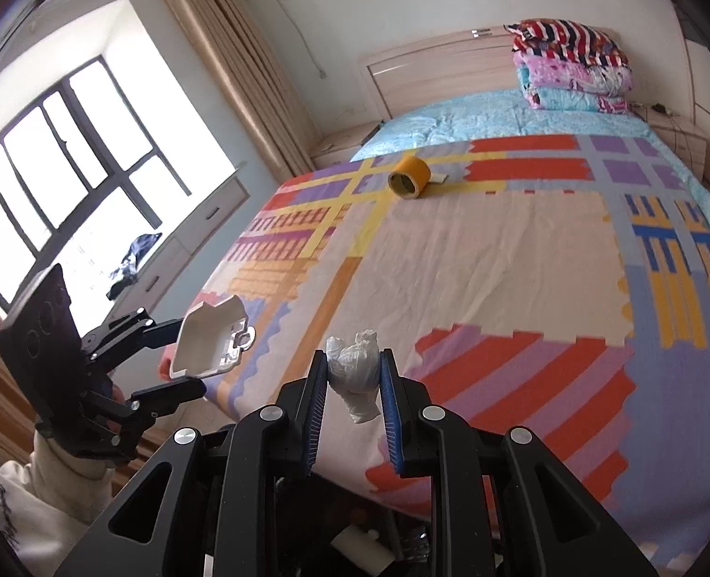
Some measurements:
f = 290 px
Q1. Is pixel (x=511, y=140) at less than 20 cm from the camera?
a: Yes b: No
A1. b

Q2. Which of these is closer to the viewer: pixel (x=333, y=342) or pixel (x=172, y=295)?
a: pixel (x=333, y=342) b: pixel (x=172, y=295)
A2. a

Q3. Is it pixel (x=384, y=267) or pixel (x=167, y=152) that's closer to the camera?
a: pixel (x=167, y=152) b: pixel (x=384, y=267)
A3. b

Q4. More than 320 cm between the camera and pixel (x=244, y=161)?
a: Yes b: No
A4. b

Q5. Calculate the distance from pixel (x=172, y=295) to pixel (x=459, y=272).
a: 73.6 cm b: 153.8 cm c: 35.3 cm
A5. b

Q6. Is it more than 50 cm from the camera to pixel (x=459, y=272)?
a: Yes b: No
A6. b

